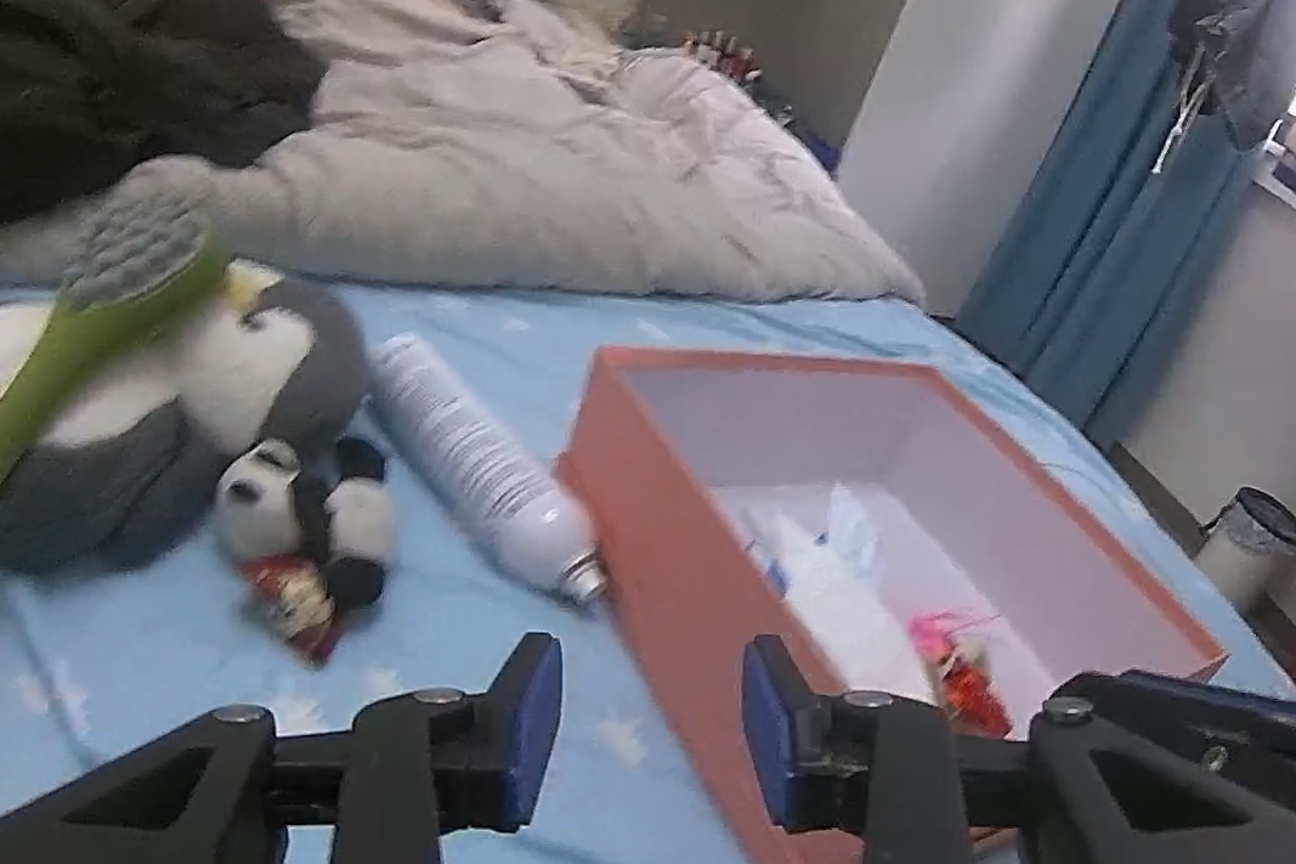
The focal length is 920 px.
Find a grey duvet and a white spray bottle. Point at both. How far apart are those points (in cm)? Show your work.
Grey duvet: at (533, 167), depth ≈ 82.9 cm
White spray bottle: at (475, 459), depth ≈ 55.5 cm
Difference in the image plane ≈ 27.2 cm
Depth difference = 82.9 - 55.5 = 27.4 cm
Straight-line distance = √(difference in the image plane² + depth difference²) = √(27.2² + 27.4²) = 38.6 cm
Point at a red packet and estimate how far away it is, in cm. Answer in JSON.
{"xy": [290, 611], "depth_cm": 44.4}
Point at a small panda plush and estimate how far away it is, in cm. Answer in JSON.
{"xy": [317, 519], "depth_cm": 47.4}
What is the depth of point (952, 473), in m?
0.703
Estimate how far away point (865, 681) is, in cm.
47.5
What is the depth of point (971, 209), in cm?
240.6
